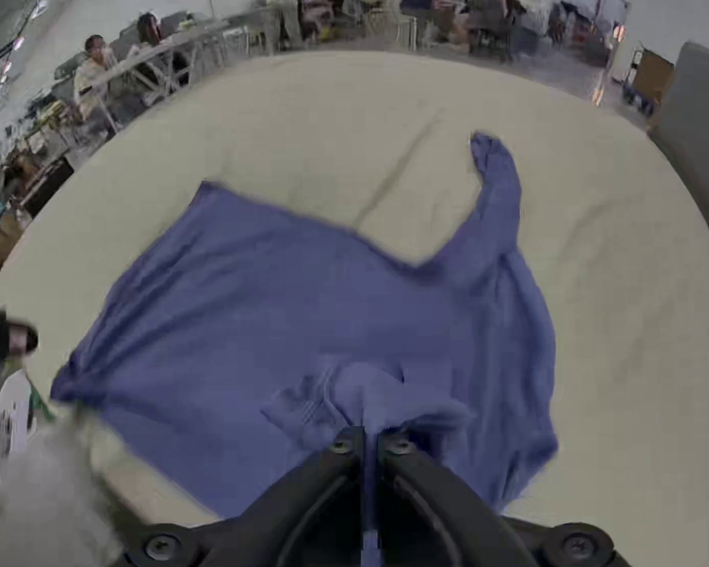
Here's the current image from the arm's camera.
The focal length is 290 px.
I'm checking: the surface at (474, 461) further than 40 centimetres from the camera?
No.
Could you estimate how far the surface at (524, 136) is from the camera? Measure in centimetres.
49.7
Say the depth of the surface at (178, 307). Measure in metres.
0.310
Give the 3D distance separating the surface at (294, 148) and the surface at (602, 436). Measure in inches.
24.2
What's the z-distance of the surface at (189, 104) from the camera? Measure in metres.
0.779
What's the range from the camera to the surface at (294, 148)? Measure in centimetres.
48.8
